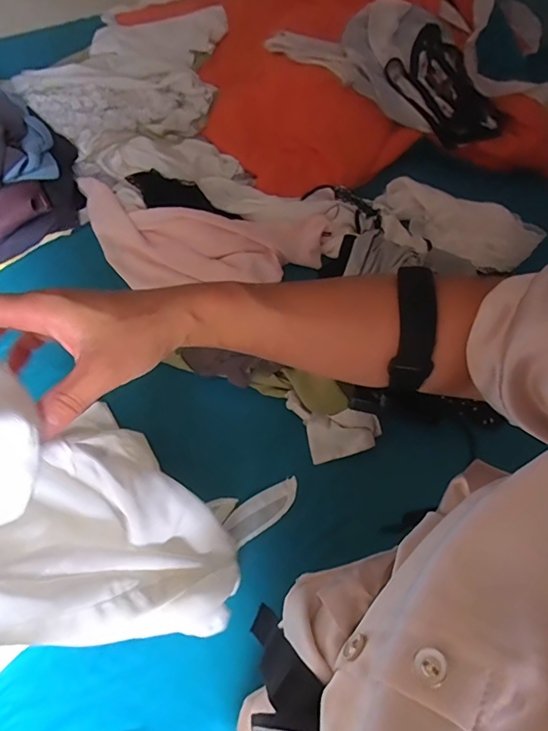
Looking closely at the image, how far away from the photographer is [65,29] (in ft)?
4.863

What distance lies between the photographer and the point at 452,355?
28.7 centimetres

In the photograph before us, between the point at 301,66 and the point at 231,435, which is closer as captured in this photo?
the point at 231,435

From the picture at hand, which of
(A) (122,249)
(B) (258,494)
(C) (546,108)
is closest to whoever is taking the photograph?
(B) (258,494)

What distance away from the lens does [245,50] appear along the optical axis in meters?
1.271

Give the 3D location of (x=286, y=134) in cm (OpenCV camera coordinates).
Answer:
(3.0, -53.6, 109.4)

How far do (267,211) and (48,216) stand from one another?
17.69 inches

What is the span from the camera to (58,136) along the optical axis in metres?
1.110

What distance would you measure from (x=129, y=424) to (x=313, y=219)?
56.2cm

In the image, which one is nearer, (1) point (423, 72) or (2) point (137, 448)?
(2) point (137, 448)

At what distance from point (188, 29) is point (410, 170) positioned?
2.435 ft

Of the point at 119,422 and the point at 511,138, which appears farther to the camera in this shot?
the point at 511,138

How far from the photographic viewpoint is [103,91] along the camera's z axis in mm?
1145

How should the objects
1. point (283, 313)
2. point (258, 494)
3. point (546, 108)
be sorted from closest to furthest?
point (283, 313)
point (258, 494)
point (546, 108)

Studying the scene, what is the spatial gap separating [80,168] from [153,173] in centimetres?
19.4

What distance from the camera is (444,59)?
1.168 meters

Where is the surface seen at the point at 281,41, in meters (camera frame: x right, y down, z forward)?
(0.020, -0.828, 1.209)

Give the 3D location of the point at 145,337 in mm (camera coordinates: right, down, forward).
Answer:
(-72, -15, 262)

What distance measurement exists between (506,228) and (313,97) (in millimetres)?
529

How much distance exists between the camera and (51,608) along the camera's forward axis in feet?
0.967

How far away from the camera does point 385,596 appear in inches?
8.48

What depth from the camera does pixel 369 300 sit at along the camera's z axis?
286mm

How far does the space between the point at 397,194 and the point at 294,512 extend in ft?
2.409
